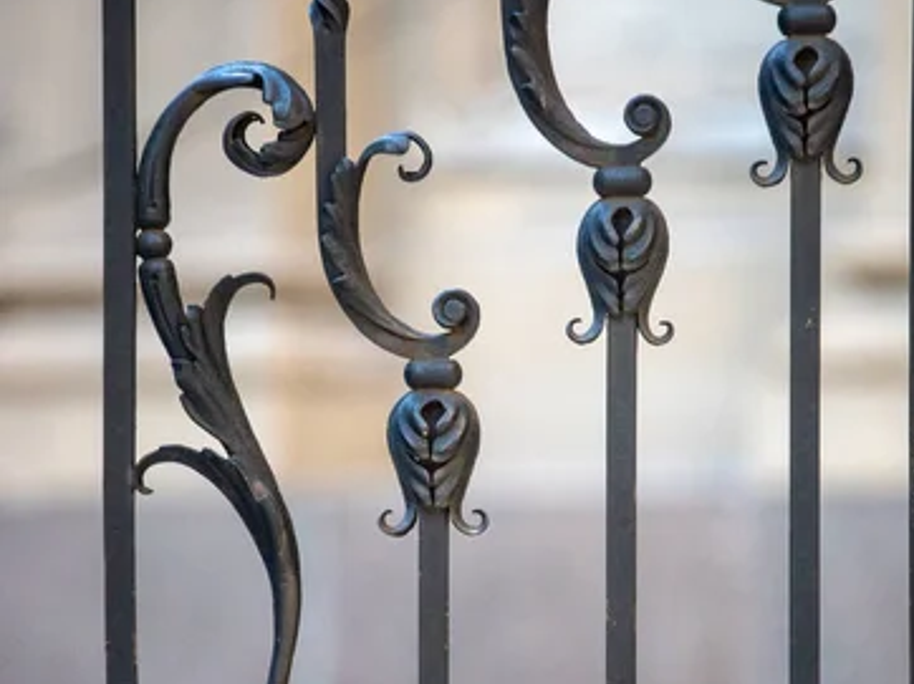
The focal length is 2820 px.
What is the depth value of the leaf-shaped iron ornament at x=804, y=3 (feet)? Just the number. 4.8
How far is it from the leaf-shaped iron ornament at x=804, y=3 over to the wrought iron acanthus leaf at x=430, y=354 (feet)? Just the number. 0.9
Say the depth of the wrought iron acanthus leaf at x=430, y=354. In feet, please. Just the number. 4.9
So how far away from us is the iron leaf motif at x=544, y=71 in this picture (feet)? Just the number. 4.8
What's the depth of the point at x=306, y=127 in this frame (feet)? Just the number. 4.9
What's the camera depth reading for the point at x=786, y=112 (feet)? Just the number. 4.8
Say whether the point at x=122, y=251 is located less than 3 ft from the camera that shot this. No.
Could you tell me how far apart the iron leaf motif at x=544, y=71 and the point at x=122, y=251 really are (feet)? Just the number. 0.8
